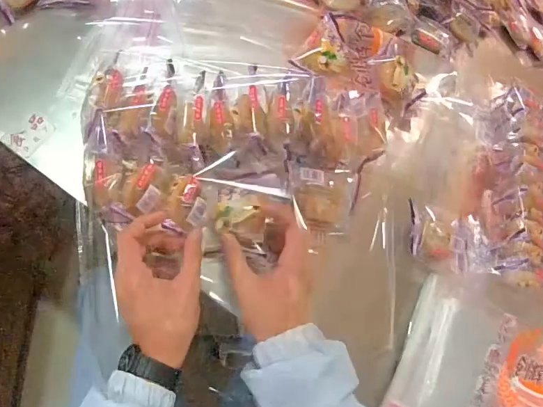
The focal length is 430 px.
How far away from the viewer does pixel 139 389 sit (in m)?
0.329

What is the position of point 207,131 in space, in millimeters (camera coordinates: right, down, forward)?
(-65, -76, 440)

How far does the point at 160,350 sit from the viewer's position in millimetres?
359

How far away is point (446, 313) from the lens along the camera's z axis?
0.473m

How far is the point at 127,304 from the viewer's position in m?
0.360

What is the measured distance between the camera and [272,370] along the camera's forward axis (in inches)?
14.49

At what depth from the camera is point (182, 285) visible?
37.7cm

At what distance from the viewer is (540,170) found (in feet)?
1.755

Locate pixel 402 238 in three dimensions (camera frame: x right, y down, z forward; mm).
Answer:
(164, 40, 516)

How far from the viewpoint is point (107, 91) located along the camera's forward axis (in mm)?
411

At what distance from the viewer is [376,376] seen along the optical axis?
18.28 inches

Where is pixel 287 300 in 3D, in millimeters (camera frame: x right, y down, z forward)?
(16, 92, 402)
